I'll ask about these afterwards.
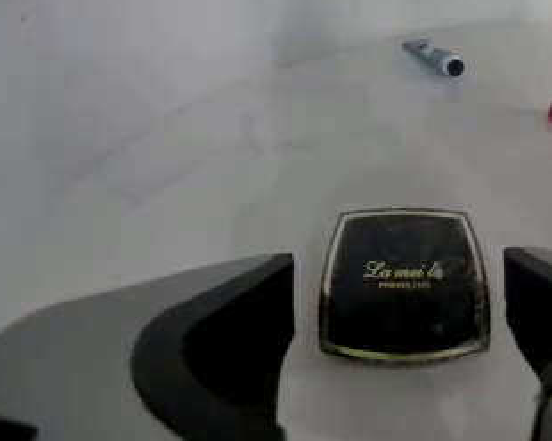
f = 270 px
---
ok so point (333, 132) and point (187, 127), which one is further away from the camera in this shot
Point (187, 127).
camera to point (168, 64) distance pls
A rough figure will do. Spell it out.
Twenty-eight centimetres.
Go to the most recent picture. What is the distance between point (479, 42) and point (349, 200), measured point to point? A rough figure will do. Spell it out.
Twenty-nine centimetres.
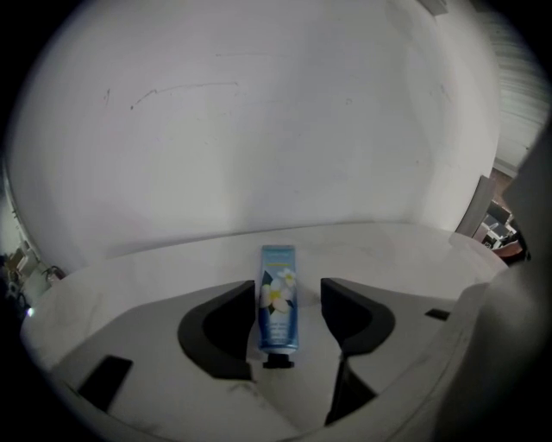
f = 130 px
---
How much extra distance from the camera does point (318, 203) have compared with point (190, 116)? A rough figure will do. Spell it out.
Seven centimetres.
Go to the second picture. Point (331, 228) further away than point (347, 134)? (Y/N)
Y.
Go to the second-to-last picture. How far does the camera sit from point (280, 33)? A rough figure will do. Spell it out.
Twenty-six centimetres.
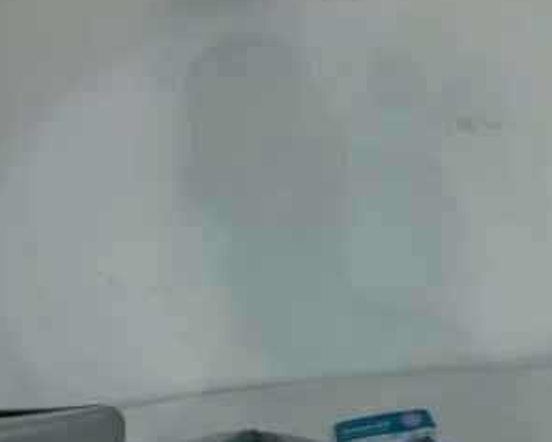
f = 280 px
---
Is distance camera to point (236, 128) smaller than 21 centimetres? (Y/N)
N.
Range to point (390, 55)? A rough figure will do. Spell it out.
Thirty-two centimetres.
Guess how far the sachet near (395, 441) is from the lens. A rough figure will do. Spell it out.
Twenty-three centimetres.
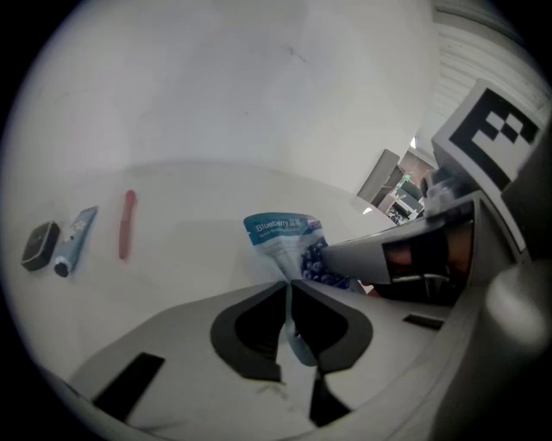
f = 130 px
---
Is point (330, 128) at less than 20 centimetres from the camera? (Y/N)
N.
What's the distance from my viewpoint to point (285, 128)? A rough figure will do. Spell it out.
Thirty-two centimetres.
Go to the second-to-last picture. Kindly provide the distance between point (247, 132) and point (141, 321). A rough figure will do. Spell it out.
Thirty-four centimetres.
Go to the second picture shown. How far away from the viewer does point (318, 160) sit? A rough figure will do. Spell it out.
Fourteen centimetres.
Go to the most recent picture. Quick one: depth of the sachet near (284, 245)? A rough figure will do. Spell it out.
Thirteen centimetres.
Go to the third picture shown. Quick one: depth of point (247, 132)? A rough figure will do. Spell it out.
Thirty-six centimetres.
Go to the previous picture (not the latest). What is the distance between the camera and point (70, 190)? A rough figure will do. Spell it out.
Forty-two centimetres.
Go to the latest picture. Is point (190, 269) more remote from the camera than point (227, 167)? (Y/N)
N.
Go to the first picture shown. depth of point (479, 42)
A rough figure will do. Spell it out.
Twenty-one centimetres.
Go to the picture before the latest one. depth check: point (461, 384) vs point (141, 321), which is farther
Point (141, 321).
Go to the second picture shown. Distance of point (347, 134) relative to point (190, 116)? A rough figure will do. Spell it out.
Seventeen centimetres.
